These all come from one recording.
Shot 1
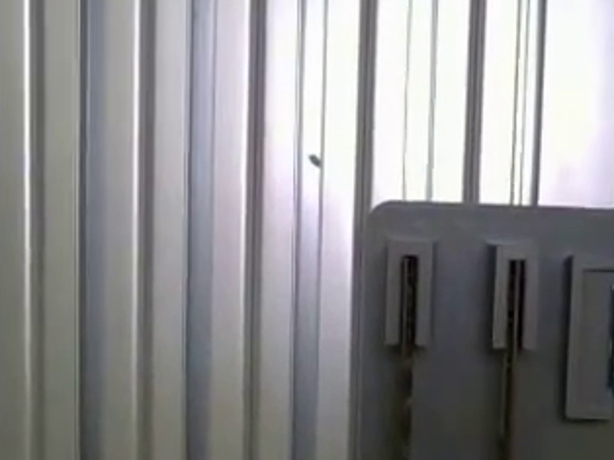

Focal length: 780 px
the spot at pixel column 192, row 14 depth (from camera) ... 11.8in
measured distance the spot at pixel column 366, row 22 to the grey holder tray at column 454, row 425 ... 5.9in
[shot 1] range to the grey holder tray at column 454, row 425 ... 10.7in
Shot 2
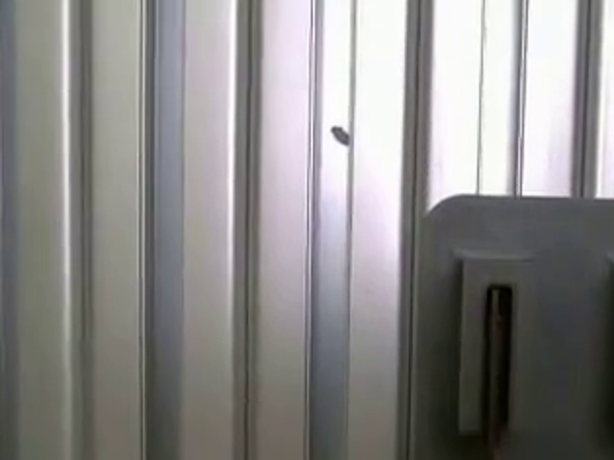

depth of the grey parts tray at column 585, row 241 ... 6.6in
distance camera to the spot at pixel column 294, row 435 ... 7.3in
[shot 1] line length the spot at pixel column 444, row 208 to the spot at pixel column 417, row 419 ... 3.0in
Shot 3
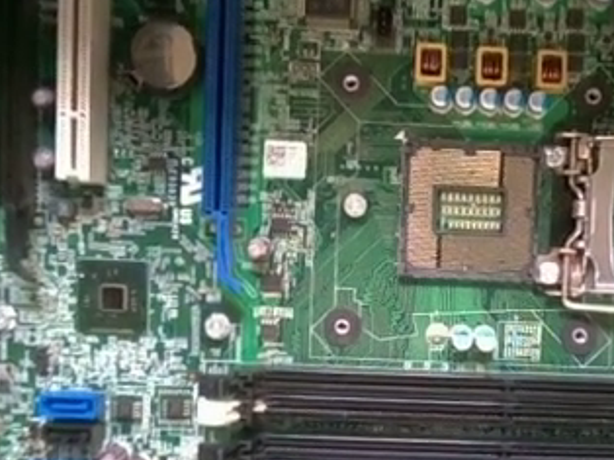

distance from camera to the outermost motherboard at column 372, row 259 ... 9.5in
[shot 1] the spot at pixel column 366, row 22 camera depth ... 11.4in
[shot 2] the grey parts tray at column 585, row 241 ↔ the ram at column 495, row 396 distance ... 1.6in
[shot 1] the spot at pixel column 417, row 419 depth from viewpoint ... 10.7in
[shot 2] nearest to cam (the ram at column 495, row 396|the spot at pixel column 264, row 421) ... The ram at column 495, row 396
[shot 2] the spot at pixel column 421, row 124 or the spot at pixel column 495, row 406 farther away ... The spot at pixel column 421, row 124
